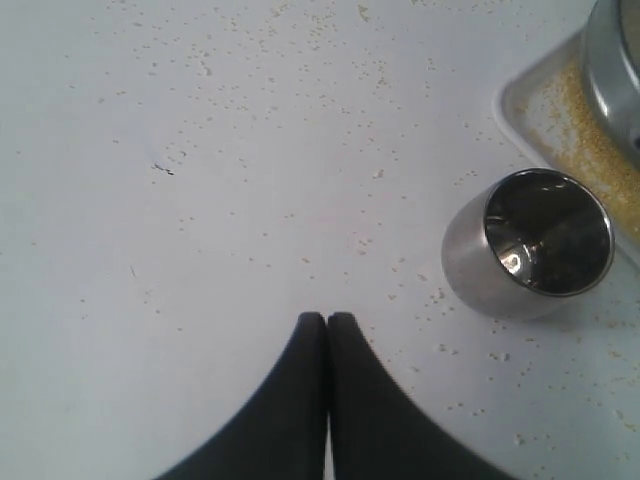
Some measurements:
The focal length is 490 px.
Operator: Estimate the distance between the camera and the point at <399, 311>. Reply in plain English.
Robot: Estimated at 12.2 inches.
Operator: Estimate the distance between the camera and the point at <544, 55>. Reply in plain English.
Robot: Estimated at 14.8 inches.
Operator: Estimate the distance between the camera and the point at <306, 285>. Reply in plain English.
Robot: Estimated at 12.3 inches.
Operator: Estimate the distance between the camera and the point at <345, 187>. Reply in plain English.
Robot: Estimated at 13.3 inches.
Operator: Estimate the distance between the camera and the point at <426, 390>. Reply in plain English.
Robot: Estimated at 11.6 inches.
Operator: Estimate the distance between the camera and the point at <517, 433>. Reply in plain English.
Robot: Estimated at 11.4 inches.
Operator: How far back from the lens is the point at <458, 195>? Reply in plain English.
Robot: 13.5 inches from the camera.
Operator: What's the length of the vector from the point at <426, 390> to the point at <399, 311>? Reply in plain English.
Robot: About 1.9 inches apart.
